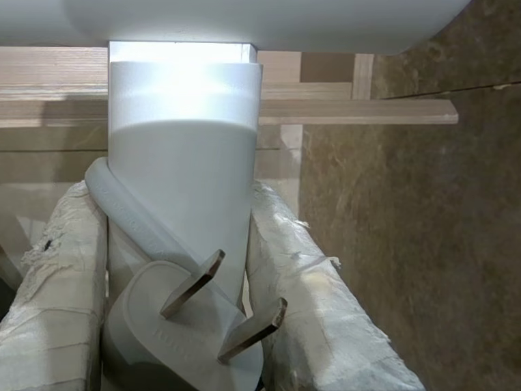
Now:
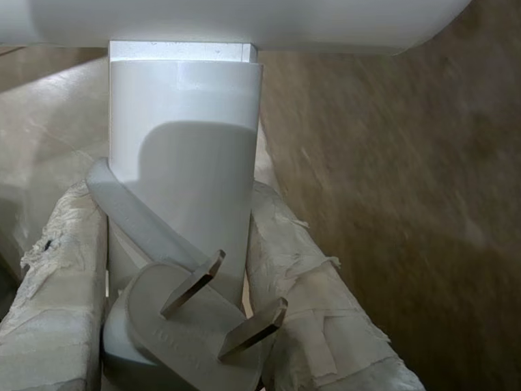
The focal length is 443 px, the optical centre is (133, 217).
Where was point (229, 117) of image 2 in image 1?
moved
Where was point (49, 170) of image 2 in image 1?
[51, 193]
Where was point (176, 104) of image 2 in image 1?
moved
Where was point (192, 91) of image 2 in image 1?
moved
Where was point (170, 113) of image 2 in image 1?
moved
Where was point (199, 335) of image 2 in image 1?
on the gripper
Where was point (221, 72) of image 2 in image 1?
moved
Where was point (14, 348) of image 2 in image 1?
on the gripper
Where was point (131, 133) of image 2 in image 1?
moved
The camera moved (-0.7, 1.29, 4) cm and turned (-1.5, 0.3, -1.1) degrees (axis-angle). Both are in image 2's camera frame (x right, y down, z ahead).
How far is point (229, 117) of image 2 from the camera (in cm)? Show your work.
Match in image 1: it moved, so can't triangulate
Depth ≈ 10.1 cm
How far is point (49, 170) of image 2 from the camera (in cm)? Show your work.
Match in image 1: (51, 193)
Lens distortion: small
With the camera's turn undone = (51, 193) rotated by (1.5, -0.3, 1.1) degrees = (49, 180)
Disparity in y = 180 - 170 = 10 px
Pixels from centre = 180 - 217 = -37 px
Depth = (focal length · move down - pixels from centre · move ahead) / disparity = (443 · 1.29 - (-37) · 4) / 10 = (571.47 - (-148)) / 10 = 719.47 / 10 = 71.9 cm
